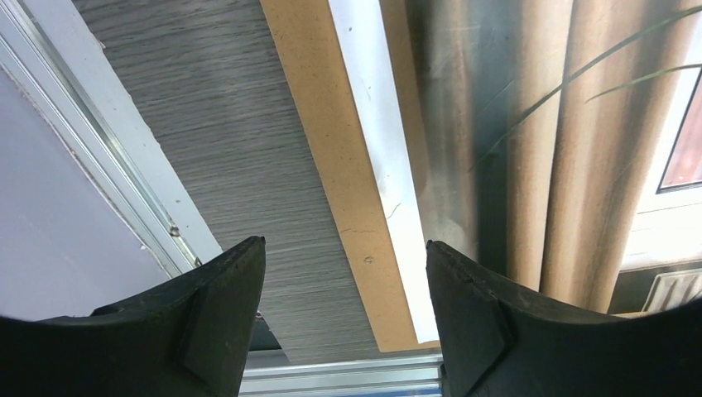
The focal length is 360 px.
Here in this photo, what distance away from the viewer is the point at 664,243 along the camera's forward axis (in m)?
0.195

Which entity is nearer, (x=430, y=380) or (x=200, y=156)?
(x=200, y=156)

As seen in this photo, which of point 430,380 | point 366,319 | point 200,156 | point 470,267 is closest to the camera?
point 470,267

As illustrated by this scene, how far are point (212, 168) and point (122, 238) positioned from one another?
0.136 meters

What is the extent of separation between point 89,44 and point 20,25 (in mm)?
28

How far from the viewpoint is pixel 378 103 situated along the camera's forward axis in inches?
5.77

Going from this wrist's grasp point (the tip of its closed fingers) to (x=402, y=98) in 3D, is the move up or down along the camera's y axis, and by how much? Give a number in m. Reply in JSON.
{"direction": "up", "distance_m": 0.059}

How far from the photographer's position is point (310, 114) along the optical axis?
0.491ft

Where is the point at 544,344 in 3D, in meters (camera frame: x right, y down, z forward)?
(0.032, 0.024, 0.058)

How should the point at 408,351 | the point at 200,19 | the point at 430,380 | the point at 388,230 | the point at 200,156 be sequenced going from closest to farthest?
the point at 200,19
the point at 200,156
the point at 388,230
the point at 408,351
the point at 430,380

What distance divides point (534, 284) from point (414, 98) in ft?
0.481

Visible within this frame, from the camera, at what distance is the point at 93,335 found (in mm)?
49

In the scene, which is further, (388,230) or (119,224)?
(119,224)

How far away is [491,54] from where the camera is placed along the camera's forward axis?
0.133 m

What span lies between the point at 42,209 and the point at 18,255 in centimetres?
2.8

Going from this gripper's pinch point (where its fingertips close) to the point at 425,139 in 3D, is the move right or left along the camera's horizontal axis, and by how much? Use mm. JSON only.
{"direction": "right", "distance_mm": 35}

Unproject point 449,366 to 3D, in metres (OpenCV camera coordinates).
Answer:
(0.031, 0.053, 0.113)

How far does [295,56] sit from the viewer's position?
5.29 inches

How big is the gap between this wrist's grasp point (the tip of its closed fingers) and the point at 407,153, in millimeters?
50

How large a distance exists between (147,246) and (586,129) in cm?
29.0

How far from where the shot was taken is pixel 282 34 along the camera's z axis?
0.129 m

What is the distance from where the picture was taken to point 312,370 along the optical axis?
0.975 ft

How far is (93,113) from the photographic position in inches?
6.80

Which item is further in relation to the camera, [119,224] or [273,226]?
[119,224]

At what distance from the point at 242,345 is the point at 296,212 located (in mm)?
81

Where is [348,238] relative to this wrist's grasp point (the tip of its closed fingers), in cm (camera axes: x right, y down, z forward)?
(0.1, 0.3, 4.6)

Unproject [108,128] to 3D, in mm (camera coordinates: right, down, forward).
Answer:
(-121, -36, 177)
